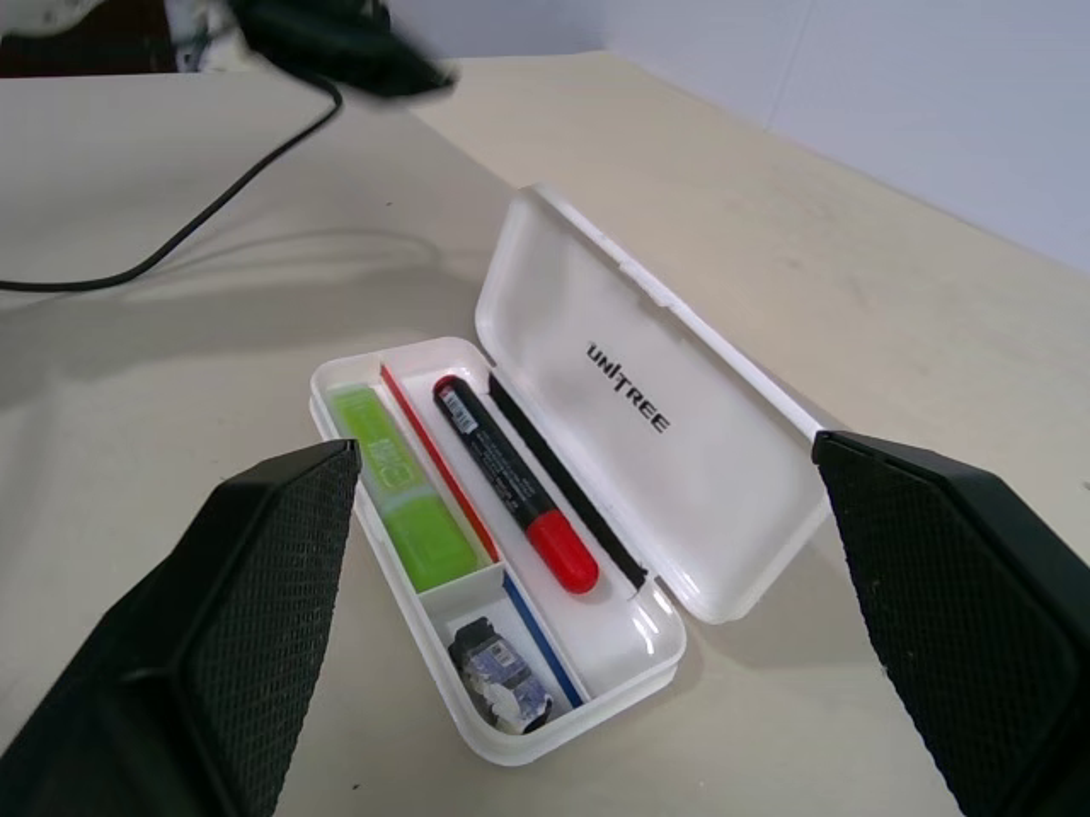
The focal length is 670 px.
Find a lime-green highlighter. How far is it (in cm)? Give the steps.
Location: (436, 554)
Edges: (371, 498), (423, 472)
Size in the image = √((423 − 371)² + (498 − 472)²) = 58 px
Physical size ≈ 2.4 cm
Depth = focal length × physical size / size in the image = 670 × 2.4 / 58 = 27.7 cm
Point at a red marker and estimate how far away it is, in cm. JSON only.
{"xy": [532, 506], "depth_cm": 27.3}
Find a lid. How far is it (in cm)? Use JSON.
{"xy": [683, 443], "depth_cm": 24.9}
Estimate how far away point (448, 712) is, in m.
0.223
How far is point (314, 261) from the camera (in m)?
0.419
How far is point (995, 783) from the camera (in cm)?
6.3
